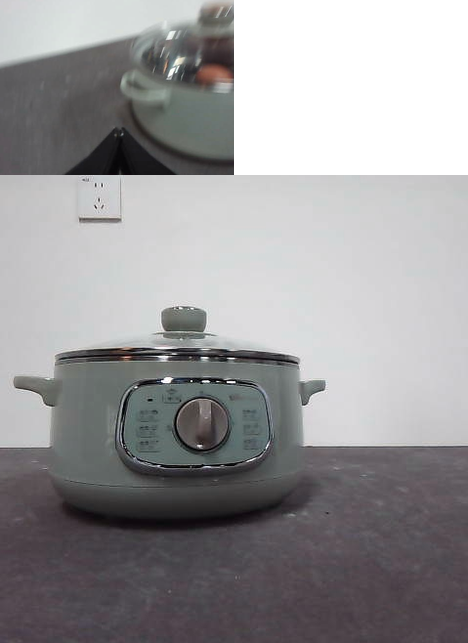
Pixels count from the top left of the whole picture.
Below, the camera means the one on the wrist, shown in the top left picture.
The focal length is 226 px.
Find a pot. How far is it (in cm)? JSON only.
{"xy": [205, 114], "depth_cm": 25.7}
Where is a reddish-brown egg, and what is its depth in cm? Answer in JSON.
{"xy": [214, 73], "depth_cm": 38.5}
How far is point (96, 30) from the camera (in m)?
0.757
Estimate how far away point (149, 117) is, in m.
0.320
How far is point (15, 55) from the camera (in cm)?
70.9
